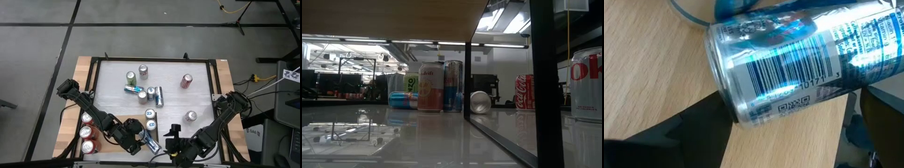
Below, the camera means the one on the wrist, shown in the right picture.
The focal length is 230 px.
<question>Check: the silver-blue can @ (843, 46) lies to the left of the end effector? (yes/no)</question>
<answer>No</answer>
